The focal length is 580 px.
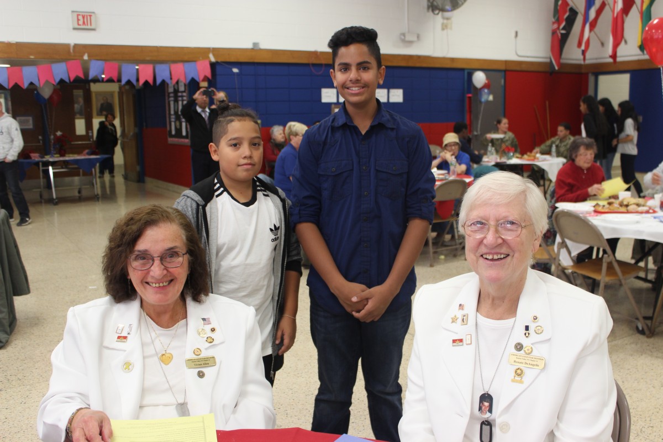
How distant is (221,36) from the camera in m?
8.81

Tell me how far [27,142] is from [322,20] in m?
6.83

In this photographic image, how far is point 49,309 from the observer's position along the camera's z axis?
14.9ft

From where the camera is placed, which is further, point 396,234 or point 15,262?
point 15,262

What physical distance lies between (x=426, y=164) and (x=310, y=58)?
7840mm

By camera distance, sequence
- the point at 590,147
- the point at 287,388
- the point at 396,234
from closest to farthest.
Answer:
the point at 396,234, the point at 287,388, the point at 590,147

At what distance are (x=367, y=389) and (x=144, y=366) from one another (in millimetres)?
910

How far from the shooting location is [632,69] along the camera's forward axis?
12.5 meters

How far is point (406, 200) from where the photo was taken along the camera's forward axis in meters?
2.09

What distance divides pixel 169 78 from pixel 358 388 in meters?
6.46

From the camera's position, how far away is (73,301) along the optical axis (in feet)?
15.5

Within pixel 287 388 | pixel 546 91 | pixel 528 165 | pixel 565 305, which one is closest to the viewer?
pixel 565 305

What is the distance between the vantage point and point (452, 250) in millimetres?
6395

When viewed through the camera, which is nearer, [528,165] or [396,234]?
[396,234]

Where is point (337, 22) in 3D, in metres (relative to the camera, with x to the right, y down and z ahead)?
(0.10, -3.32, 9.75)

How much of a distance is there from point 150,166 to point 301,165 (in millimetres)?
11096

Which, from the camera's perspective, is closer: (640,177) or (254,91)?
(254,91)

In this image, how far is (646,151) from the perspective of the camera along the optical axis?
1268 centimetres

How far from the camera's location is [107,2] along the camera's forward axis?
797 cm

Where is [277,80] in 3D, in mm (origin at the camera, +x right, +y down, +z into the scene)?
(-861, -2239, 9305)

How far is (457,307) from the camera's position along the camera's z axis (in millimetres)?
1579

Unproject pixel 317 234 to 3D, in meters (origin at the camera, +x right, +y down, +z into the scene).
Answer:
(-0.05, 0.05, 2.07)

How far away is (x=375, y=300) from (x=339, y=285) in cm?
13
